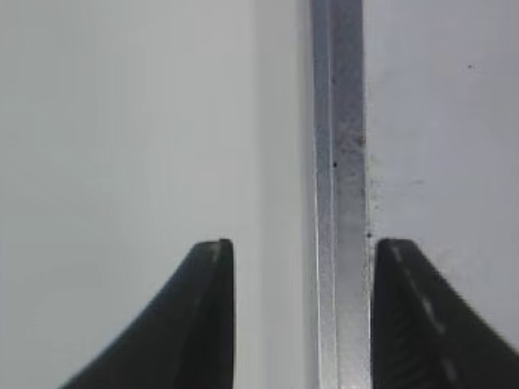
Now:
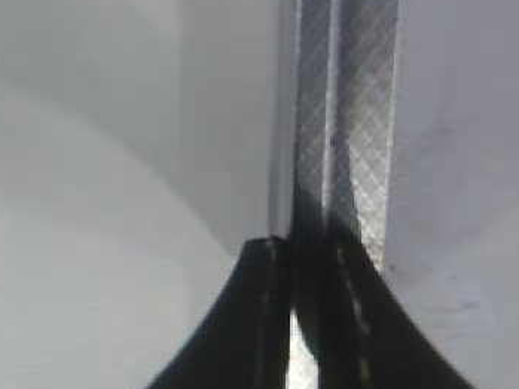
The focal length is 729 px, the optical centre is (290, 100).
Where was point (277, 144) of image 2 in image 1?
[298, 77]
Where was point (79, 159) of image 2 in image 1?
[194, 89]
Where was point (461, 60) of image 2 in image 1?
[392, 26]
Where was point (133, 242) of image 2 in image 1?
[222, 140]
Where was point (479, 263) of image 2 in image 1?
[418, 148]
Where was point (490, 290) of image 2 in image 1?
[426, 166]
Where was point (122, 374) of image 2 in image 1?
[215, 227]
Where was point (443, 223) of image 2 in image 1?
[394, 122]
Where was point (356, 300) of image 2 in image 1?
on the gripper
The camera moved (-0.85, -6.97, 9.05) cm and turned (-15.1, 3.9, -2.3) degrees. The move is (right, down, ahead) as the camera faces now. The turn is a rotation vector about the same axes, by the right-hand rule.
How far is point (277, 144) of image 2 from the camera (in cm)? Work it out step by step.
Same point in image 1: (298, 77)
Lens distortion: small
With the camera's turn undone = (298, 77) rotated by (15.1, -3.9, 2.3) degrees = (252, -122)
Shift in y = -122 - 144 = -266 px
Pixels from centre = -122 - 100 = -222 px
Depth = (focal length * move down - pixels from centre * move ahead) / shift = (729 * (-6.97) - (-222) * 9.05) / (-266) = (-5081.13 - (-2009.1)) / (-266) = -3072.03 / (-266) = 11.5 cm
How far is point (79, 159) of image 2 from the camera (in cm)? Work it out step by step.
Same point in image 1: (194, 89)
Lens distortion: small
With the camera's turn undone = (194, 89) rotated by (15.1, -3.9, 2.3) degrees = (142, -115)
Shift in y = -115 - 159 = -274 px
Pixels from centre = -115 - 100 = -215 px
Depth = (focal length * move down - pixels from centre * move ahead) / shift = (729 * (-6.97) - (-215) * 9.05) / (-274) = (-5081.13 - (-1945.75)) / (-274) = -3135.38 / (-274) = 11.4 cm
